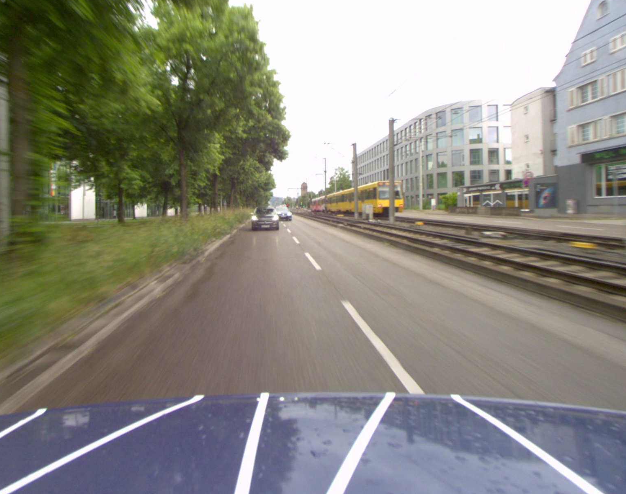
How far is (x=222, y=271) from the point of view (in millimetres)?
9583

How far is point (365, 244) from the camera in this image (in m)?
15.0

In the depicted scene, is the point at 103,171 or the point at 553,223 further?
the point at 553,223

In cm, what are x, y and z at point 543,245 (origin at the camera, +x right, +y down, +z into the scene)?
(767, -12, 1387)

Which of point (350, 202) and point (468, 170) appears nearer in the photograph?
point (350, 202)

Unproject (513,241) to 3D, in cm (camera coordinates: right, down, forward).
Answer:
(746, -31, 1541)

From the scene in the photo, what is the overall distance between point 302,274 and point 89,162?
49.8 feet

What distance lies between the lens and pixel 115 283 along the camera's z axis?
6026mm

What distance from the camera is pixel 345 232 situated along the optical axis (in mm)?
20005

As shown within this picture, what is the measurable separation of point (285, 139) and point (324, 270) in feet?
53.4

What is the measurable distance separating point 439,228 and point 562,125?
2024 centimetres

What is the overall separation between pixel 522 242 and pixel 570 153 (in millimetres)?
23612

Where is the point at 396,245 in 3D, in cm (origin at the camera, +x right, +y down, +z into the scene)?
(267, -11, 1302)

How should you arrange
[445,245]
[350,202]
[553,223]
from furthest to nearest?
[350,202]
[553,223]
[445,245]

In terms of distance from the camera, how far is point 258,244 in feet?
49.8

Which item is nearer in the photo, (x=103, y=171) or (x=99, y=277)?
(x=99, y=277)

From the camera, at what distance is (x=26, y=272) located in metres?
4.19

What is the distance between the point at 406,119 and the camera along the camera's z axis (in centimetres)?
2530

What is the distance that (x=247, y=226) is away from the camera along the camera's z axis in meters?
27.5

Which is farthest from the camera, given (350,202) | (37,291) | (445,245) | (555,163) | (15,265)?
(350,202)

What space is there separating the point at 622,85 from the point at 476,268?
2916cm

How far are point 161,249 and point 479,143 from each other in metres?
65.1

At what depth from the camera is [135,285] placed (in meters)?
6.53
